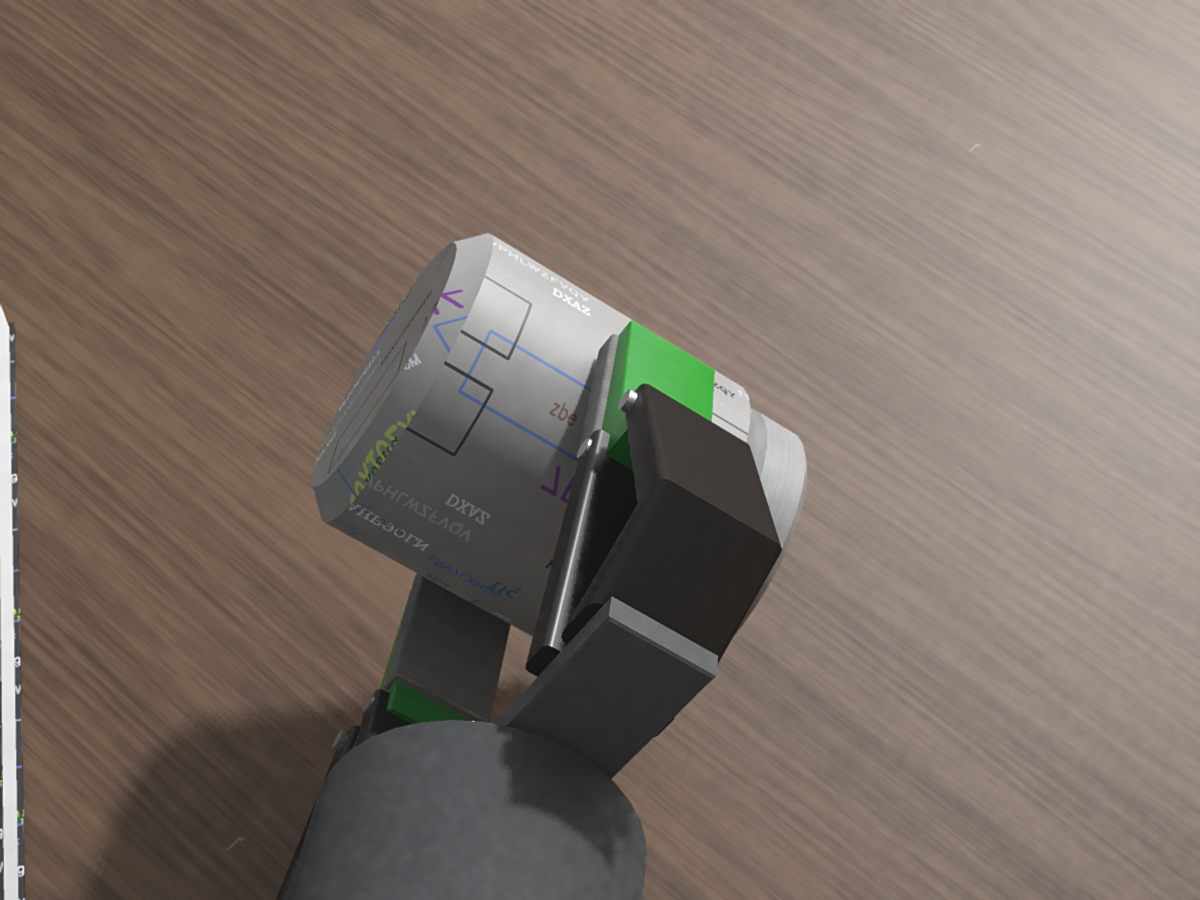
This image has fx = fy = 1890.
| nearest pick (the point at x=410, y=608, the point at x=357, y=557) | point at x=410, y=608 |
| depth to the point at x=859, y=886 (cm) | 47 |
| front-most of the point at x=534, y=635, the point at x=849, y=775 | point at x=534, y=635 |
| further back: the point at x=170, y=103 or the point at x=376, y=753 | point at x=170, y=103 |
| the point at x=410, y=608 ↔ the point at x=534, y=635 distance (cm) | 11 |
